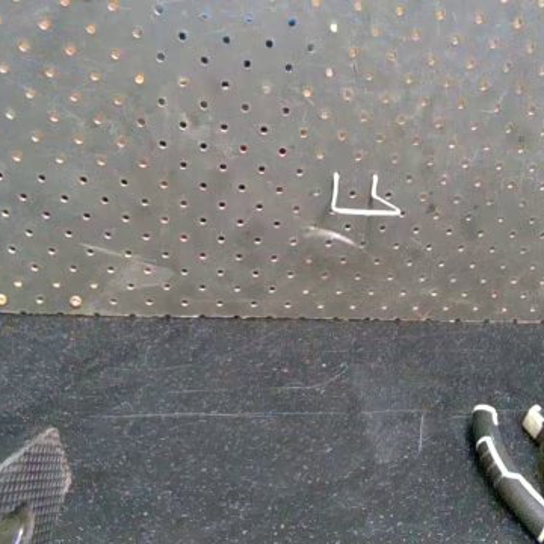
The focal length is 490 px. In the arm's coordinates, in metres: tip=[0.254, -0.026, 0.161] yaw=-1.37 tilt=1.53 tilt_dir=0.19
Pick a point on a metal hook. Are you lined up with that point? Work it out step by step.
Metal hook: at (393, 212)
Where the gripper would land if lowered straight down: below the image
Error right in the image ≈ 0.063 m
Error up in the image ≈ 0.263 m
Image right, in the arm's axes = (cos(yaw), sin(yaw)) = (cos(-1.37), sin(-1.37)) = (0.199, -0.980)
Image up, in the arm's axes = (-sin(yaw), cos(yaw)) = (0.980, 0.199)
Move = error right × image right + error up × image up = 0.063 × (0.199, -0.980) + 0.263 × (0.980, 0.199) = (0.270, -0.009) m
New position = tip + move = (0.254, -0.026) + (0.270, -0.009) = (0.524, -0.035) m
Distance to move = √(0.270² + (-0.009)²) = 0.270 m
Lined up (within 0.02 m)? 0.270 ≥ 0.02, so no
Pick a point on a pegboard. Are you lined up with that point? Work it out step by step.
Pegboard: at (83, 151)
Where the gripper would land if lowered straight down: below the image
Error right in the image ≈ -0.144 m
Error up in the image ≈ 0.233 m
Image right, in the arm's axes = (cos(yaw), sin(yaw)) = (cos(-1.37), sin(-1.37)) = (0.199, -0.980)
Image up, in the arm's axes = (-sin(yaw), cos(yaw)) = (0.980, 0.199)
Move = error right × image right + error up × image up = -0.144 × (0.199, -0.980) + 0.233 × (0.980, 0.199) = (0.200, 0.187) m
New position = tip + move = (0.254, -0.026) + (0.200, 0.187) = (0.454, 0.161) m
Distance to move = √(0.200² + 0.187²) = 0.274 m
Lined up (within 0.02 m)? 0.274 ≥ 0.02, so no
